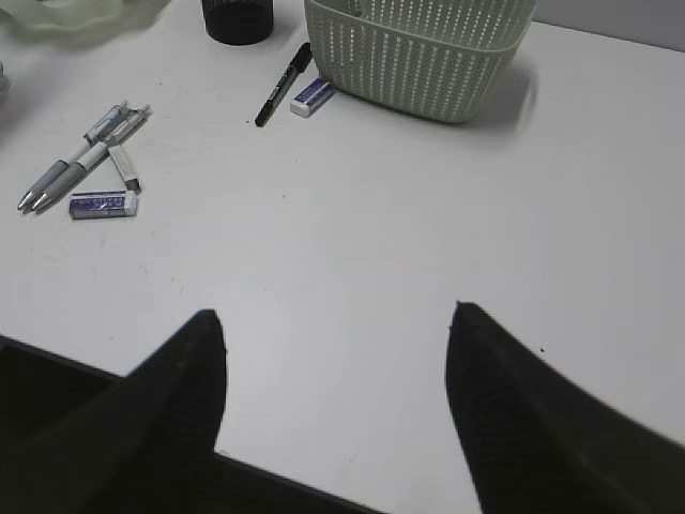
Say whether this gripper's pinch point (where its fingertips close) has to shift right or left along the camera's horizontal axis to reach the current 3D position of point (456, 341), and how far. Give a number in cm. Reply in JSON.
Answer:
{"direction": "right", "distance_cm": 2.5}

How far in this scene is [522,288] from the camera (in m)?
0.402

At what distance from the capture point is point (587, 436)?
7.1 centimetres

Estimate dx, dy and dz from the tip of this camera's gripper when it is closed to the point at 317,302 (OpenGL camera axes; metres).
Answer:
(-0.019, -0.023, -0.265)

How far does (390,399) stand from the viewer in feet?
1.130

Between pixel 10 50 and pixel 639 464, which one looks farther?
pixel 10 50

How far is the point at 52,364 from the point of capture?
0.380 m

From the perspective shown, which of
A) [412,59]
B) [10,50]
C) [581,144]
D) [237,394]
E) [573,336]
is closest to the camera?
[237,394]

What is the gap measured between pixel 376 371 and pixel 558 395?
0.282 metres

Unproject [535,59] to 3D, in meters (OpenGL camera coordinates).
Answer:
(0.213, 0.197, -0.590)

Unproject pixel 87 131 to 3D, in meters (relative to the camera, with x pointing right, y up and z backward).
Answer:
(-0.237, 0.097, -0.487)

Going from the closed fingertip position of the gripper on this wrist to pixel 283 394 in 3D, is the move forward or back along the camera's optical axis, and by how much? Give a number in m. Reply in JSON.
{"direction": "forward", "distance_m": 0.222}

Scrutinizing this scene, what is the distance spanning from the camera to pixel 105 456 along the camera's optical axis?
65 mm

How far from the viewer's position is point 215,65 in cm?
55.7

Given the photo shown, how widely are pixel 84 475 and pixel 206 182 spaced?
0.411 meters

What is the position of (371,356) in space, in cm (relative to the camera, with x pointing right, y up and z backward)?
(1.9, -8.3, -36.2)

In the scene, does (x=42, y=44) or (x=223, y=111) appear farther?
(x=42, y=44)

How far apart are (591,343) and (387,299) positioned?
0.147 metres

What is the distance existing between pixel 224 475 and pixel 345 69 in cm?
36.6

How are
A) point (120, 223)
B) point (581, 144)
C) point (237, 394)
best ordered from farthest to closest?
point (581, 144), point (120, 223), point (237, 394)

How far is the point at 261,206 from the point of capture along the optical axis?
0.441 meters

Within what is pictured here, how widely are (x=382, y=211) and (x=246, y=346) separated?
0.161 meters

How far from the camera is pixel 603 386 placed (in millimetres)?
357

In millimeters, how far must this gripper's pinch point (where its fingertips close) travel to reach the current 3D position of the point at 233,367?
251

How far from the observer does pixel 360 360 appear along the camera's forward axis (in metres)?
0.360

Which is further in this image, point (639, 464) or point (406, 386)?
point (406, 386)

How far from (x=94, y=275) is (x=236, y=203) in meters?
0.120
